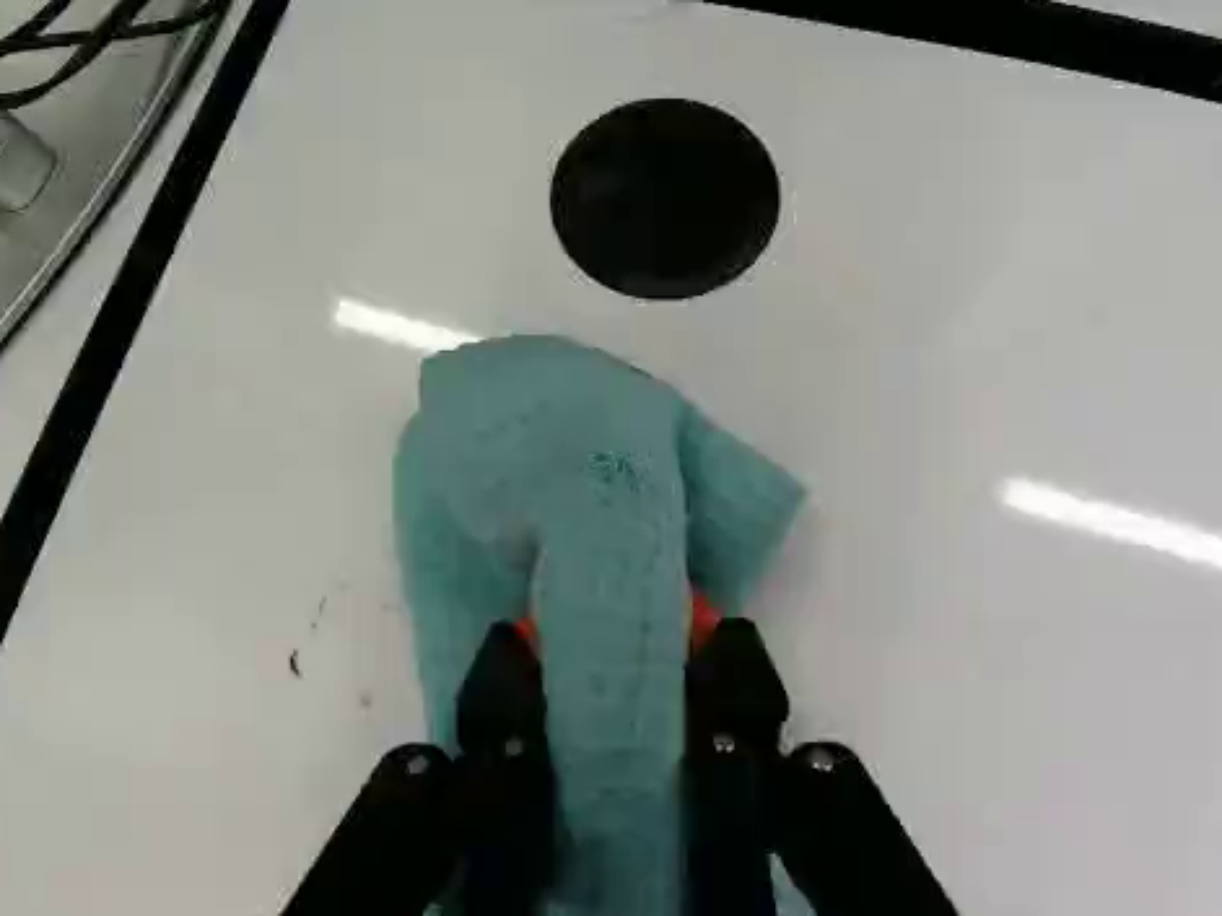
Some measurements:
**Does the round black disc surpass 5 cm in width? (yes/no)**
Yes.

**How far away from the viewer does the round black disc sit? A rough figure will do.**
24 cm.

